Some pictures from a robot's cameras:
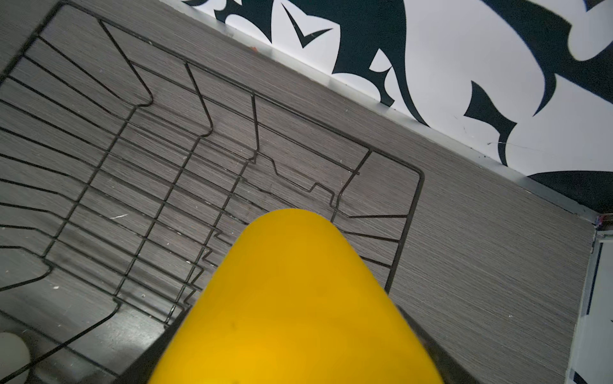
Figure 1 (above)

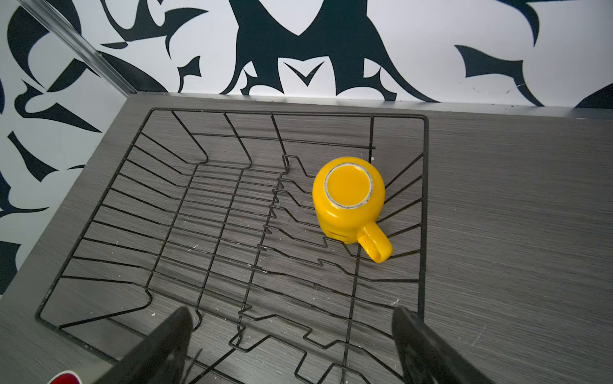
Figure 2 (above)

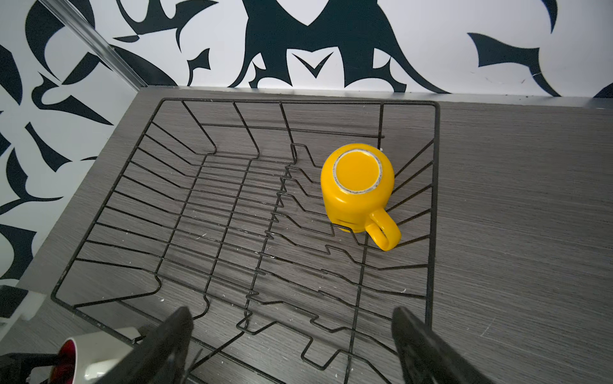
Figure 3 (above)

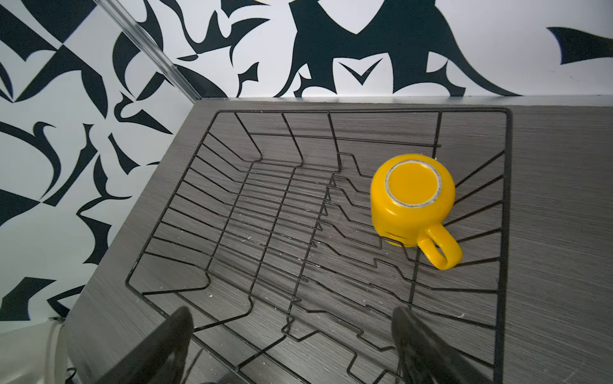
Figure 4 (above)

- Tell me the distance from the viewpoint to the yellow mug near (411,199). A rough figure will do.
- 8 inches
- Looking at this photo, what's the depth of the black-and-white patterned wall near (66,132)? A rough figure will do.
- 21 inches
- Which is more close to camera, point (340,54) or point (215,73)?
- Point (340,54)
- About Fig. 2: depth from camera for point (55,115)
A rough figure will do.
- 22 inches
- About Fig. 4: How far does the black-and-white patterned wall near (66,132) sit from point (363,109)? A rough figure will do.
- 28 inches
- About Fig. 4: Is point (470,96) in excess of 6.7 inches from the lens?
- Yes
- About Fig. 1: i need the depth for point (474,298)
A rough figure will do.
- 13 inches
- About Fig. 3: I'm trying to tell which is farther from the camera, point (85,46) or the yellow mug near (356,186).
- Point (85,46)
